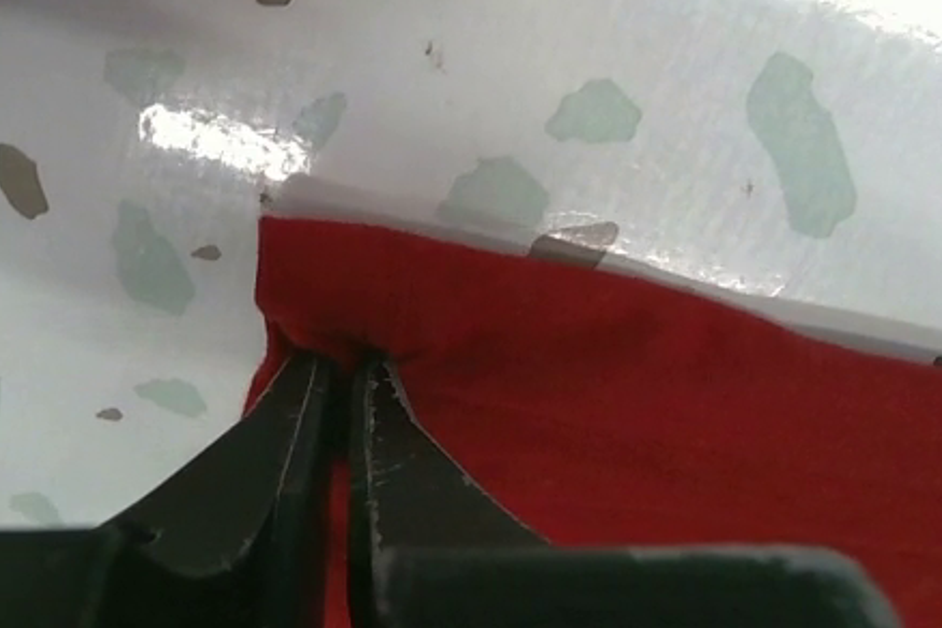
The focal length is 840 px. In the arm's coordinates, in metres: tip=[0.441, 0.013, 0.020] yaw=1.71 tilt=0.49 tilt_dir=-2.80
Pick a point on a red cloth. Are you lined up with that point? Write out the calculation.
Red cloth: pixel (631, 411)
Where the gripper would land: (347, 351)
Offset right in the picture ≈ 0.051 m
Offset up in the picture ≈ -0.010 m
Picture right, in the arm's axes = (cos(yaw), sin(yaw)) = (cos(1.71), sin(1.71)) = (-0.139, 0.990)
Picture up, in the arm's axes = (-sin(yaw), cos(yaw)) = (-0.990, -0.139)
Move = offset right · picture right + offset up · picture up = 0.051 · (-0.139, 0.990) + (-0.010) · (-0.990, -0.139) = (0.003, 0.052) m
New position = tip + move = (0.441, 0.013) + (0.003, 0.052) = (0.444, 0.065) m
Length of the move = √(0.003² + 0.052²) = 0.052 m
Lined up (within 0.02 m)? 0.052 ≥ 0.02, so no
